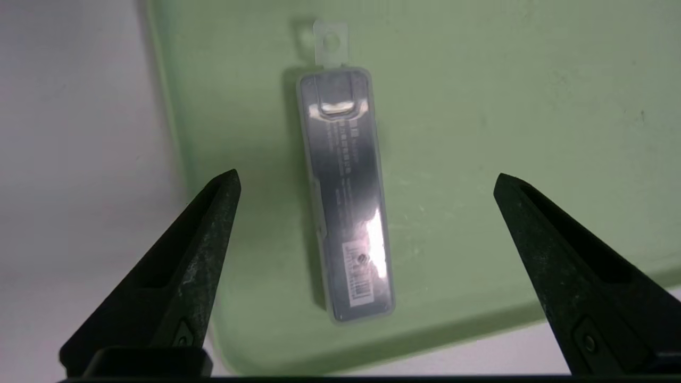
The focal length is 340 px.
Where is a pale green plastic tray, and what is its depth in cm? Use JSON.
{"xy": [528, 86], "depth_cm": 19.7}
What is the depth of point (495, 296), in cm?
21.3
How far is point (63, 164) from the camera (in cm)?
15.5
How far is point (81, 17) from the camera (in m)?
0.15
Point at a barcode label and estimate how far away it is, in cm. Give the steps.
Location: (358, 265)
Endpoints: (354, 241), (362, 304)
Size in pixels = sqrt((362 - 354)^2 + (304 - 241)^2) = 64 px
Real size ≈ 3.4 cm
Distance = focal length * real size / size in pixels = 340 * 3.4 / 64 = 18.1 cm
